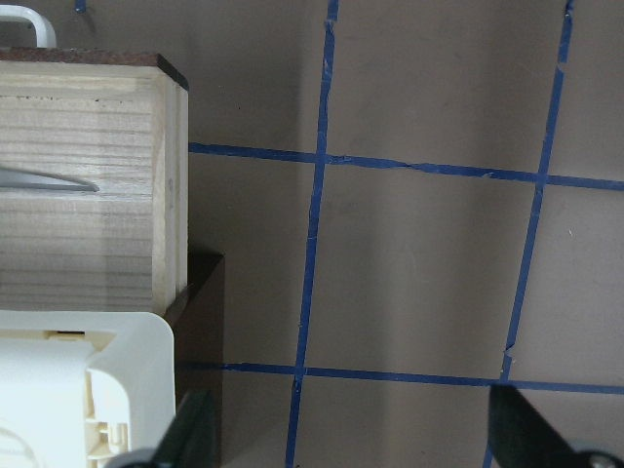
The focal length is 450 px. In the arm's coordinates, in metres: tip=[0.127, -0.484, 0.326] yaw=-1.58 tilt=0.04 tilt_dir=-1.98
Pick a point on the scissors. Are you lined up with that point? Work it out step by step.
Scissors: pixel (12, 177)
Spot straight below the gripper: (314, 249)
Offset right in the picture ≈ -0.235 m
Offset up in the picture ≈ 0.083 m
Picture right, in the arm's axes = (cos(yaw), sin(yaw)) = (cos(-1.58), sin(-1.58)) = (-0.009, -1.000)
Picture up, in the arm's axes = (-sin(yaw), cos(yaw)) = (1.000, -0.009)
Move = offset right * picture right + offset up * picture up = -0.235 * (-0.009, -1.000) + 0.083 * (1.000, -0.009) = (0.085, 0.234) m
Target = tip + move = (0.127, -0.484) + (0.085, 0.234) = (0.212, -0.250) m
Distance to move = sqrt(0.085^2 + 0.234^2) = 0.249 m
Lined up (within 0.02 m)? 0.249 >= 0.02, so no
